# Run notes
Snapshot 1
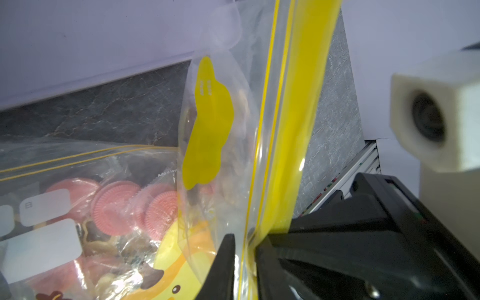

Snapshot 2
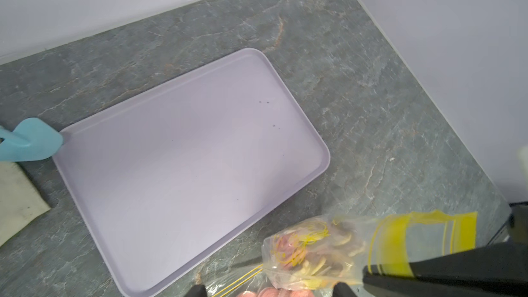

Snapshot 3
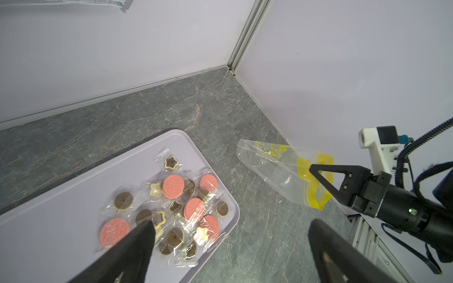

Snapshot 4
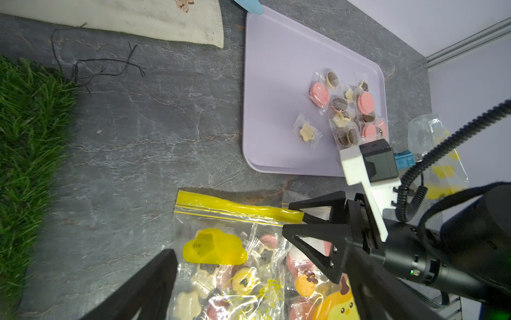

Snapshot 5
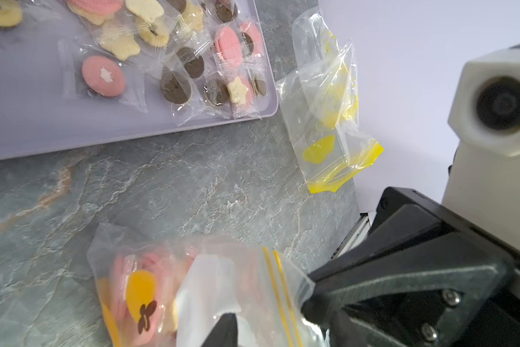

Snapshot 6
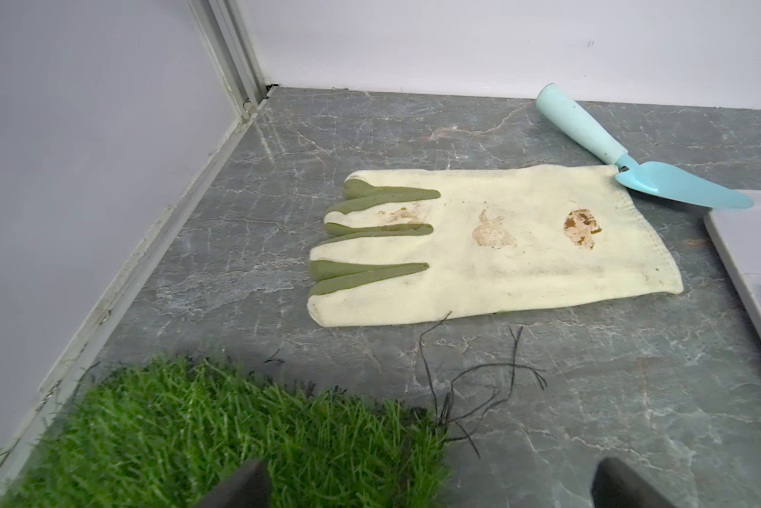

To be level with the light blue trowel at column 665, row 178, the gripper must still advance 23.5 cm.
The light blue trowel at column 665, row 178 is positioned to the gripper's right.
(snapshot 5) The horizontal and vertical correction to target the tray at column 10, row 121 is 18.1 cm left and 5.4 cm up.
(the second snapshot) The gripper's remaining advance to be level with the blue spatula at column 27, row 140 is 24.1 cm.
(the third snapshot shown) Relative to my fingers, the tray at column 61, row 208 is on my left.
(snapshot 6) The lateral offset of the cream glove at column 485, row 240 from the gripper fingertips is 4.6 cm right.
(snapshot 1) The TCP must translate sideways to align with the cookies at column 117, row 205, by 11.7 cm left.
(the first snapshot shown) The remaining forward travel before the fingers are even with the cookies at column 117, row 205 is 5.6 cm.
